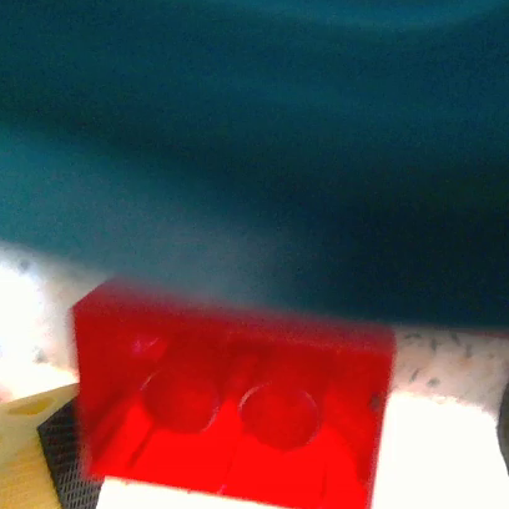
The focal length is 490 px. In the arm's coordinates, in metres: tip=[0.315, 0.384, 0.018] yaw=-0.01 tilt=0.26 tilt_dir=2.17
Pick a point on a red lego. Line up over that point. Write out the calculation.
Red lego: at (235, 407)
Where the gripper would land: (306, 408)
Error right in the picture ≈ -0.008 m
Error up in the picture ≈ 0.011 m
Picture right, in the arm's axes = (cos(yaw), sin(yaw)) = (cos(-0.01), sin(-0.01)) = (1.000, -0.010)
Picture up, in the arm's axes = (-sin(yaw), cos(yaw)) = (0.010, 1.000)
Move = error right × picture right + error up × picture up = -0.008 × (1.000, -0.010) + 0.011 × (0.010, 1.000) = (-0.008, 0.011) m
New position = tip + move = (0.315, 0.384) + (-0.008, 0.011) = (0.307, 0.395) m
Distance to move = √((-0.008)² + 0.011²) = 0.014 m
Already lined up (within 0.02 m)? 0.014 < 0.02, so yes
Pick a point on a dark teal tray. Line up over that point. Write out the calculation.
Dark teal tray: at (297, 110)
Where the gripper would land: (306, 408)
Error right in the picture ≈ -0.002 m
Error up in the picture ≈ 0.055 m
Picture right, in the arm's axes = (cos(yaw), sin(yaw)) = (cos(-0.01), sin(-0.01)) = (1.000, -0.010)
Picture up, in the arm's axes = (-sin(yaw), cos(yaw)) = (0.010, 1.000)
Move = error right × picture right + error up × picture up = -0.002 × (1.000, -0.010) + 0.055 × (0.010, 1.000) = (-0.001, 0.055) m
New position = tip + move = (0.315, 0.384) + (-0.001, 0.055) = (0.314, 0.439) m
Distance to move = √((-0.001)² + 0.055²) = 0.055 m
Already lined up (within 0.02 m)? 0.055 ≥ 0.02, so no
